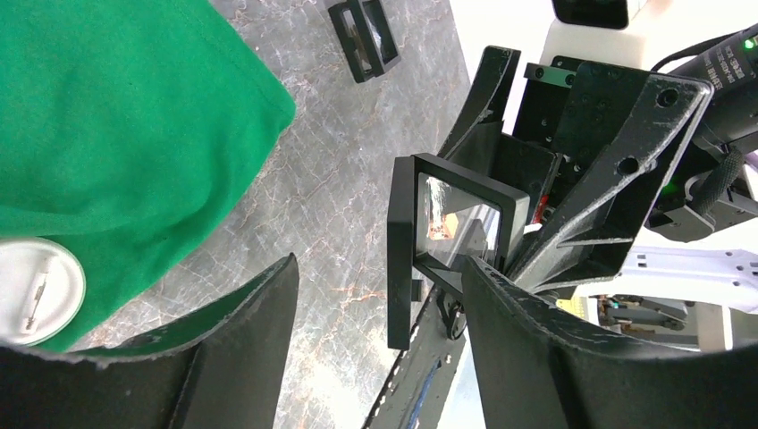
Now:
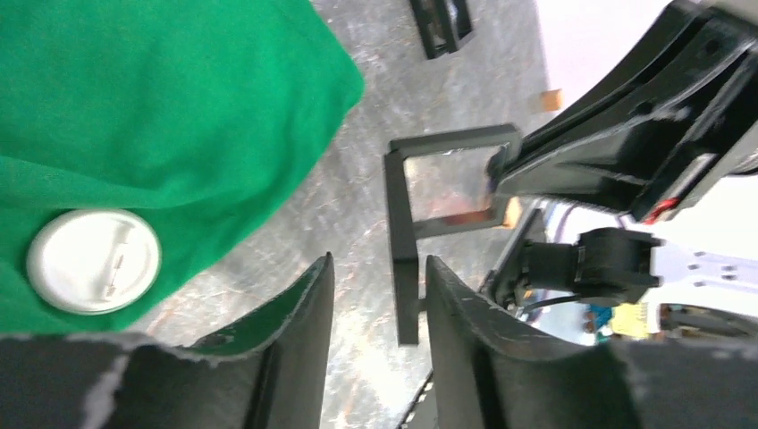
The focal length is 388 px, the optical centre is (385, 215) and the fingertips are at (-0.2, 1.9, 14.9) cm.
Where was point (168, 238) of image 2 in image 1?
[93, 265]
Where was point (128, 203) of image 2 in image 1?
[47, 230]
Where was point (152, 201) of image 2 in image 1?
[74, 226]
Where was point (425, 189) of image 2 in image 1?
[363, 205]
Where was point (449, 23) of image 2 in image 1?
[374, 49]
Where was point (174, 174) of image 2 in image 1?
[98, 199]
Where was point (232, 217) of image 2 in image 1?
[165, 241]
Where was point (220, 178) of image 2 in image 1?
[149, 201]
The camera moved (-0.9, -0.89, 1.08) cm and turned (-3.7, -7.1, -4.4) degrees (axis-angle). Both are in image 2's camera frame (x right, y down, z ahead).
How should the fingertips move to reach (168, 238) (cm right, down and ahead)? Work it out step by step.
Match in image 1: (93, 265)
Lens distortion: small
Corrected for the turn = (93, 265) rotated by (3.7, 7.1, 4.4) degrees = (161, 218)
Shift in y = 218 - 238 = -20 px
Pixels from centre = 218 - 215 = 3 px
Depth = (focal length × move down - pixels from centre × move ahead) / shift = (388 × (-0.89) - 3 × 1.08) / (-20) = (-345.32 - 3.24) / (-20) = -348.56 / (-20) = 17.4 cm
Right of the camera = (x - centre x) × depth / focal length = (168 - 385) × 17.4 / 388 = -9.7 cm
Down from the camera = (y - centre y) × depth / focal length = (238 - 215) × 17.4 / 388 = 1.0 cm
From the fingertips = (right, down, depth) - fingertips = (-9.7, 1.0, 17.4) - (-0.2, 1.9, 14.9) = (-9.5, -0.9, 2.5) cm
Is that point where the fingertips would close? no
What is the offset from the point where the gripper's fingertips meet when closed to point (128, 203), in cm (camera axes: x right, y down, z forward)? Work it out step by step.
Match in image 1: (47, 230)
Lens distortion: small
Corrected for the turn = (47, 230) rotated by (3.7, 7.1, 4.4) degrees = (124, 183)
Shift in y = 183 - 203 = -20 px
Pixels from centre = 183 - 215 = -32 px
Depth = (focal length × move down - pixels from centre × move ahead) / shift = (388 × (-0.89) - (-32) × 1.08) / (-20) = (-345.32 - (-34.56)) / (-20) = -310.76 / (-20) = 15.5 cm
Right of the camera = (x - centre x) × depth / focal length = (128 - 385) × 15.5 / 388 = -10.3 cm
Down from the camera = (y - centre y) × depth / focal length = (203 - 215) × 15.5 / 388 = -0.5 cm
From the fingertips = (right, down, depth) - fingertips = (-10.3, -0.5, 15.5) - (-0.2, 1.9, 14.9) = (-10.1, -2.4, 0.6) cm
Is that point where the fingertips would close? no
